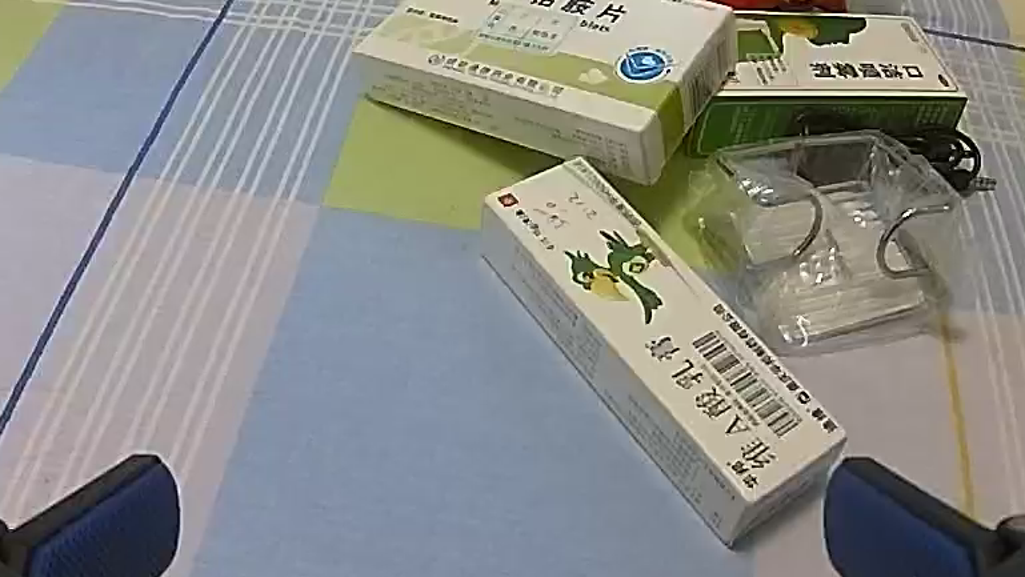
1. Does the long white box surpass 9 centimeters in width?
no
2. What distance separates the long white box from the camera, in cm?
27.6
